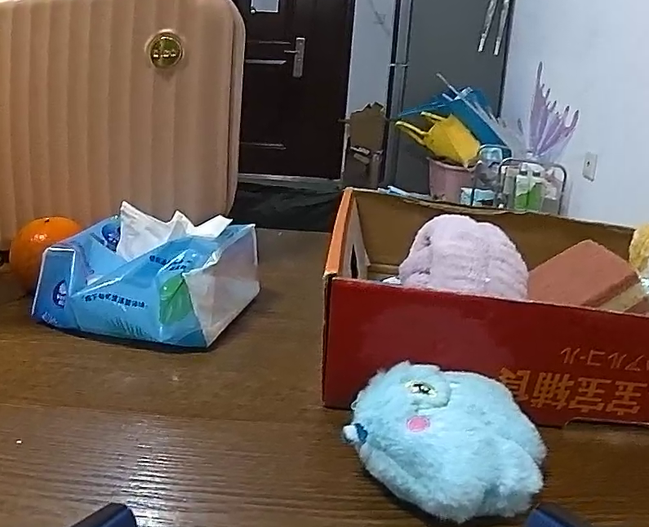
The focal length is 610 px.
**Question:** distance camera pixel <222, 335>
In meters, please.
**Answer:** 0.39m.

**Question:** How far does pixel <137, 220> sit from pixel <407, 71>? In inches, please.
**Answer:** 110in.

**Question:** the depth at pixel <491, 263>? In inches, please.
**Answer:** 13in.

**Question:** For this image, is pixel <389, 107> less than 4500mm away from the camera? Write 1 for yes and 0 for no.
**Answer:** 1

